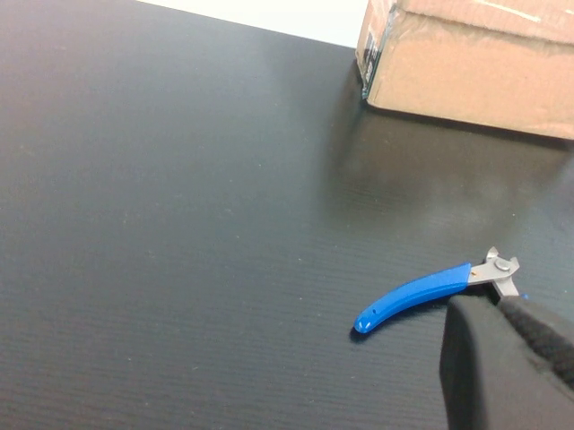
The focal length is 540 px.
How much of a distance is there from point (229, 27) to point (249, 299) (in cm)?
32.9

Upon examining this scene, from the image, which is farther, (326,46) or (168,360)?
(326,46)

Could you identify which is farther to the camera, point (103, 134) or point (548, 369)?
point (103, 134)

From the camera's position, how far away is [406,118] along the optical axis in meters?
0.438

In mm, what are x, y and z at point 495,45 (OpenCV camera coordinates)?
(154, -133, 399)

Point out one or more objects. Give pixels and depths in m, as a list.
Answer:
- pliers (418, 292): 0.275 m

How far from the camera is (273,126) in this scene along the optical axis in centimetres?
39.2

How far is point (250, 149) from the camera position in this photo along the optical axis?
14.35 inches

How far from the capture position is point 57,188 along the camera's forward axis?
301mm

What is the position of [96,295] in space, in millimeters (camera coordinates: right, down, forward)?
(-86, 31, 252)

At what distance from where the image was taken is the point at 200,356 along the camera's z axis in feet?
0.779

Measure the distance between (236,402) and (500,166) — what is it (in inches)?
11.18

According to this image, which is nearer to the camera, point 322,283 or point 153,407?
point 153,407

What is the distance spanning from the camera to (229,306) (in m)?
0.261

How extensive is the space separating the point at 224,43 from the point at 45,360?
1.109 feet

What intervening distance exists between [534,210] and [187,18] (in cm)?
34.3

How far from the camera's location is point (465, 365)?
0.082 meters

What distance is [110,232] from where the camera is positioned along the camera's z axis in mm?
283
